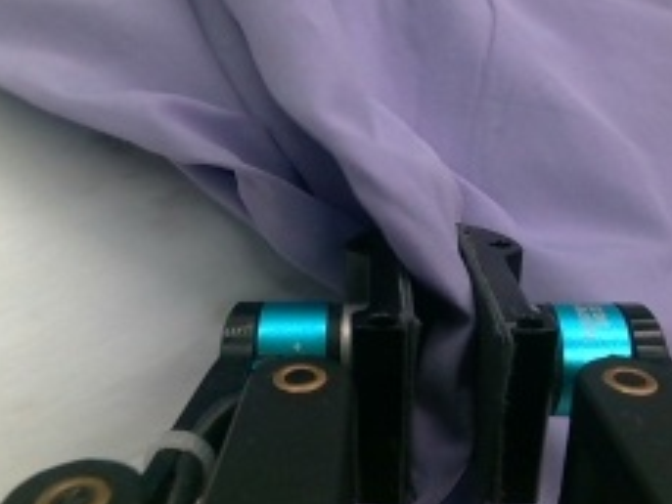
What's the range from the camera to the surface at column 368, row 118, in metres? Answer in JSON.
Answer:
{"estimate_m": 0.10}
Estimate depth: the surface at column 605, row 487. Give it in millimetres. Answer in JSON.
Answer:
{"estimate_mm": 62}
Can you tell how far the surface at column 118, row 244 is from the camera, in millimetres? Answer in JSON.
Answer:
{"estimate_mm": 115}
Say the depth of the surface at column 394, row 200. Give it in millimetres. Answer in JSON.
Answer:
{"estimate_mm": 90}
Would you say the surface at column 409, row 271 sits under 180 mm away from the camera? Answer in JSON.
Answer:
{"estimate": true}
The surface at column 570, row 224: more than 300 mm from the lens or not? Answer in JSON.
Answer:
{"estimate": false}
